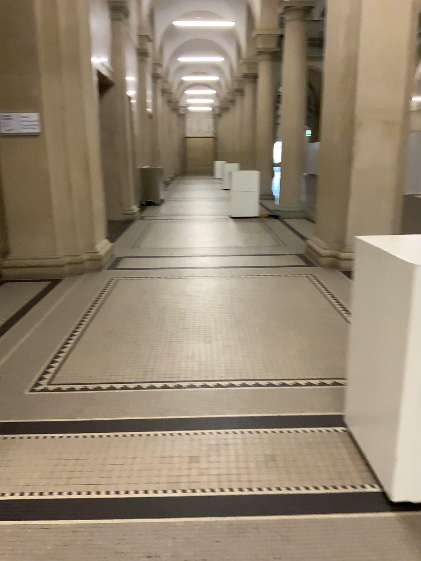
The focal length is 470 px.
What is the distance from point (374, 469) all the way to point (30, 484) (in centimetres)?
149

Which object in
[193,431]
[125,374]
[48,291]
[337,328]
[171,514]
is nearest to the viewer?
[171,514]

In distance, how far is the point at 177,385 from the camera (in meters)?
2.87

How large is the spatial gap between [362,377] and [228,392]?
893 mm

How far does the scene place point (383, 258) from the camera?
184 centimetres

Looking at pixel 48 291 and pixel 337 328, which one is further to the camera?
pixel 48 291

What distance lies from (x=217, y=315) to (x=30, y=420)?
195cm

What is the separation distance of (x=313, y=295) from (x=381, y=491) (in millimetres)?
2714

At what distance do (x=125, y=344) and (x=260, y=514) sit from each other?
6.33 feet

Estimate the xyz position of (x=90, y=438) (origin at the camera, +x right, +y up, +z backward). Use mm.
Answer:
(-610, -802, -2352)

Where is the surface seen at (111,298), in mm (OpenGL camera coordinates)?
(-980, -189, -4609)

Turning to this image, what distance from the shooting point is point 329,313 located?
162 inches

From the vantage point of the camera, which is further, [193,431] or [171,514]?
[193,431]

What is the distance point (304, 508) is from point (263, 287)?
3.10m

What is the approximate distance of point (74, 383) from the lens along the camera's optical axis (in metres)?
2.91

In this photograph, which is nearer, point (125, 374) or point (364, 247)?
point (364, 247)

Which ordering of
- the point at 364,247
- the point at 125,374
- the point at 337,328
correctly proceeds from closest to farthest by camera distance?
1. the point at 364,247
2. the point at 125,374
3. the point at 337,328

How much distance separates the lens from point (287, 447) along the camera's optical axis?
2.26 m

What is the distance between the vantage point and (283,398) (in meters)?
2.70

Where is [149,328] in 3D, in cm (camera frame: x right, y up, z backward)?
(-51, -41, -382)

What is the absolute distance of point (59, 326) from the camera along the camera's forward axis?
153 inches

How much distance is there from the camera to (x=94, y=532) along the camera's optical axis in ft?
5.79

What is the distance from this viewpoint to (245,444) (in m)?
2.28
